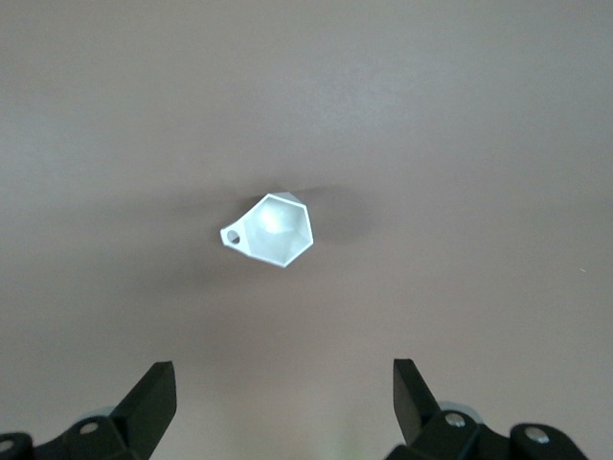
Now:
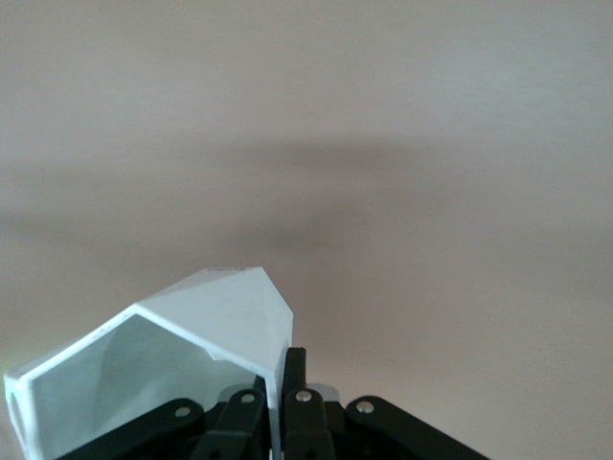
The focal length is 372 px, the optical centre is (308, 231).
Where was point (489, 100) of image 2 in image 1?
[299, 105]
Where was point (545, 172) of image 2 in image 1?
[350, 152]
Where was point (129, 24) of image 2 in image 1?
out of view
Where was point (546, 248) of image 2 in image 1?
[366, 209]
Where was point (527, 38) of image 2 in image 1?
[313, 59]
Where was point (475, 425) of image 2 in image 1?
[355, 366]
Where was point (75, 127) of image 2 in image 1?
out of view
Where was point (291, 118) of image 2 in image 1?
[145, 140]
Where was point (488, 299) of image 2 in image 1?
[337, 259]
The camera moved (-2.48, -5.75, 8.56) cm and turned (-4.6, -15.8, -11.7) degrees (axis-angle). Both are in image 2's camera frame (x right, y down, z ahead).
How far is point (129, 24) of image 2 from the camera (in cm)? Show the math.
In image 1: out of view, so can't triangulate
Depth ≈ 46.0 cm
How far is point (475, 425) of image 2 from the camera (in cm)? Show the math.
In image 1: (355, 366)
Lens distortion: small
Corrected for the turn = (355, 366) rotated by (4.6, 15.8, 11.7) degrees = (435, 358)
Shift in y = 358 − 425 = -67 px
Pixels from centre = 358 − 231 = 127 px
Depth = (focal length × move down − pixels from centre × move ahead) ÷ shift = (372 × (-5.75) − 127 × 8.56) ÷ (-67) = (-2139 − 1087.12) ÷ (-67) = -3226.12 ÷ (-67) = 48.2 cm
